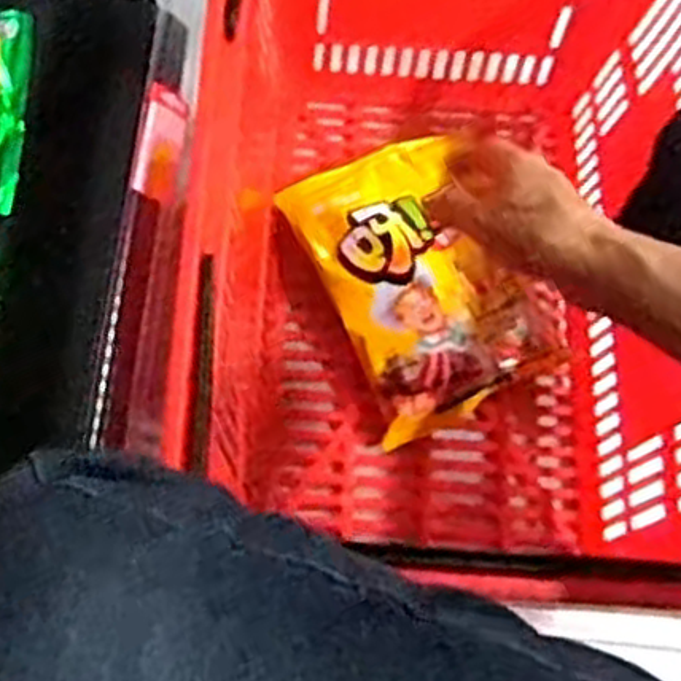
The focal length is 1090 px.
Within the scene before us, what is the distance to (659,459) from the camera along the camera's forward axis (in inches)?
27.96

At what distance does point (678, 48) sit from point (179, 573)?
0.566m

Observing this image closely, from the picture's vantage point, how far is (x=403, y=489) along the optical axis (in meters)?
0.808

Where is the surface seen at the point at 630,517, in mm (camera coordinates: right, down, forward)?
(186, 112, 741)

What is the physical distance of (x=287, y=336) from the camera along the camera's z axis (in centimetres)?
83.3

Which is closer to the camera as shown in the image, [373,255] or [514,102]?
[373,255]

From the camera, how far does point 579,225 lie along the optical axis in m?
0.544

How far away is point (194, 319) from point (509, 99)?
446 millimetres

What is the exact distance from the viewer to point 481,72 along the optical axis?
2.919 ft

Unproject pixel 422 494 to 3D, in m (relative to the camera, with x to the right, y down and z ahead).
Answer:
(0.058, 0.108, 0.809)

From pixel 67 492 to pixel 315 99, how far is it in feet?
1.996

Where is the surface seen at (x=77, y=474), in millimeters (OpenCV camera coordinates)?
(-84, 42, 347)

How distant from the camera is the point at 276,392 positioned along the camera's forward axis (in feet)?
2.626

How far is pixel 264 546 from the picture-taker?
0.347 metres

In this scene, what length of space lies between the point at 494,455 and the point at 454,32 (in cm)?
33.1

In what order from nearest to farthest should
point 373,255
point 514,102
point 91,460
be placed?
point 91,460 → point 373,255 → point 514,102

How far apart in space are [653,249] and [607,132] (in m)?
0.339

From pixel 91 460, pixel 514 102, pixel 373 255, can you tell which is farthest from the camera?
pixel 514 102

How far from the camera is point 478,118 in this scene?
36.54 inches

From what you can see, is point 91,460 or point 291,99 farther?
point 291,99

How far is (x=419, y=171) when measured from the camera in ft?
2.729

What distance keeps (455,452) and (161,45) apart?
381mm
